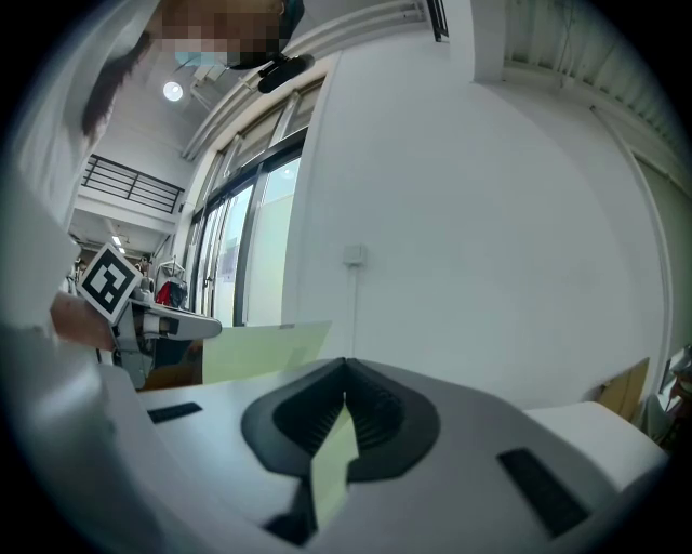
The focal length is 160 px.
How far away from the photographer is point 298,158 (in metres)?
1.514

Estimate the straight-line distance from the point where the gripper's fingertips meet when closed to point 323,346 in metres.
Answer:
0.607

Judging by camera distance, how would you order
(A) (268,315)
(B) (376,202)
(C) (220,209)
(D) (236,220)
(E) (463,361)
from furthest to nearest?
(C) (220,209) > (D) (236,220) > (A) (268,315) > (B) (376,202) > (E) (463,361)

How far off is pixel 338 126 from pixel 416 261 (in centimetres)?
100.0

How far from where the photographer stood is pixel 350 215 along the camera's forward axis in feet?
2.249

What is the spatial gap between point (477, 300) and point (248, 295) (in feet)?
5.850

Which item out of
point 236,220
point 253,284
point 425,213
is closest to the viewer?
point 425,213

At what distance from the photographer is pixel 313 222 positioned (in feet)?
2.518

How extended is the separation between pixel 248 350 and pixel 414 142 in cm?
96.4

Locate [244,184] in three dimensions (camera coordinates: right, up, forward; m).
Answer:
(-1.448, 1.295, 1.858)

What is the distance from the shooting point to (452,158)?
0.523 meters

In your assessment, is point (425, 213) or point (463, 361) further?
point (425, 213)

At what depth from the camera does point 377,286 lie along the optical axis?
597mm

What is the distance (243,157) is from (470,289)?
379.3 centimetres

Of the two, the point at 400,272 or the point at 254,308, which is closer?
the point at 400,272

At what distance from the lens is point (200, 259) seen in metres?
2.195

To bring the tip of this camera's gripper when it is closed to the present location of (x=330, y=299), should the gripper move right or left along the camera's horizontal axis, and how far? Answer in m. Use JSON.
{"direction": "left", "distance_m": 0.070}

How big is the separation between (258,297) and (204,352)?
1.385 metres

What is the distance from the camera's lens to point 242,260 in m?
1.480

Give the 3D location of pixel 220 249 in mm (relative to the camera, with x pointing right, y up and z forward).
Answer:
(-1763, 382, 1869)

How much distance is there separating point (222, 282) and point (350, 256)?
192.6cm

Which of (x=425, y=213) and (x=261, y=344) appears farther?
(x=425, y=213)

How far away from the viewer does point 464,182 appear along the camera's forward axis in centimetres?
49.8

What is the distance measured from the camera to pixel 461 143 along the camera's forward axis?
508 mm

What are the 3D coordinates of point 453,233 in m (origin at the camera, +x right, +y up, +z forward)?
(0.368, 0.155, 0.503)

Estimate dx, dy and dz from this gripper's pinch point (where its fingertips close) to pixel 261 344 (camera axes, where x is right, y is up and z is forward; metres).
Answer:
(-0.142, -0.062, 0.139)

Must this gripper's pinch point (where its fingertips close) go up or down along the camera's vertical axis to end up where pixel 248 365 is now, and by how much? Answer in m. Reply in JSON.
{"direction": "down", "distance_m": 0.095}
